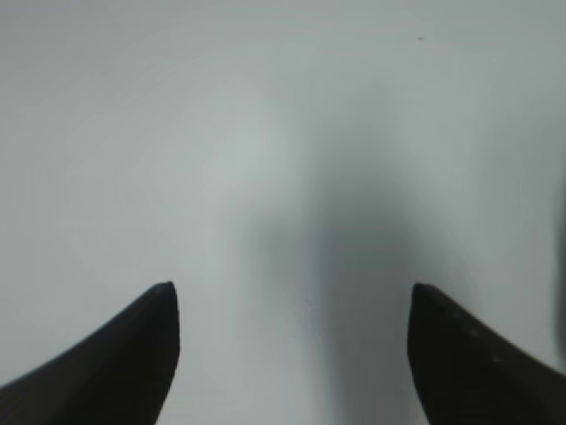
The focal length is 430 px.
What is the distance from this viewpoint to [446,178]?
0.909ft

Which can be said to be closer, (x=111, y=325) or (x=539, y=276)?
(x=111, y=325)

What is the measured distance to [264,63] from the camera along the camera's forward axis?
286mm

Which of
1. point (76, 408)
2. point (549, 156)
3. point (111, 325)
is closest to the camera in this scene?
point (76, 408)

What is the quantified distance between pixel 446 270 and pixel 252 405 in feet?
0.510

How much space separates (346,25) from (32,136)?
0.226 meters

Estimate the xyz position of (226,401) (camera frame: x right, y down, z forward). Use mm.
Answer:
(-39, 135, 293)

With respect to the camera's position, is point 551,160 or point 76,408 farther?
point 551,160

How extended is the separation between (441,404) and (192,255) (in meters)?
0.219

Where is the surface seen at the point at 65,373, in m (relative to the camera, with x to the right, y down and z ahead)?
(-0.038, 0.030, 0.075)

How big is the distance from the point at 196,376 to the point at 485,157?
23.7cm

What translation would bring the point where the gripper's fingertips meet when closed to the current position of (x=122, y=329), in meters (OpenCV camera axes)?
(-0.036, -0.006, -0.029)

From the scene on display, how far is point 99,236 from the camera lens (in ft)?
0.983

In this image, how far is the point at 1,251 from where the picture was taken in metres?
0.307

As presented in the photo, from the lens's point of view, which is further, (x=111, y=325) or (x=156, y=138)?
(x=156, y=138)

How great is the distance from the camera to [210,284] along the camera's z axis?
0.961 ft

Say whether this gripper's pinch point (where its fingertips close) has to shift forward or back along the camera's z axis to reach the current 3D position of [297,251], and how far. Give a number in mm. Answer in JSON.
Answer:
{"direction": "forward", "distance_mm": 167}

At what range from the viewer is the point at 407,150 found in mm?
279

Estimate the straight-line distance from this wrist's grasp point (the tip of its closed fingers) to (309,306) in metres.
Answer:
0.172

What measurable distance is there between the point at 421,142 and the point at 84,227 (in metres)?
0.233

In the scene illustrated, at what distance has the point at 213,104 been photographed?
0.290m

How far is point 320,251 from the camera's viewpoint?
286 mm

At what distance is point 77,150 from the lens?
0.300m

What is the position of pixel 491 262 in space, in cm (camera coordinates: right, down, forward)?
(12.9, 3.9, 27.5)

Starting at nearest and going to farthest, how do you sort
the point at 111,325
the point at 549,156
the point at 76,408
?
the point at 76,408
the point at 111,325
the point at 549,156

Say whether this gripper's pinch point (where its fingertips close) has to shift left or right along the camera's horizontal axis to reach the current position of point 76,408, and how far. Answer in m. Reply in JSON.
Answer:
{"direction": "left", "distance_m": 0.034}

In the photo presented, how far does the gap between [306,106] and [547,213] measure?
0.164 m
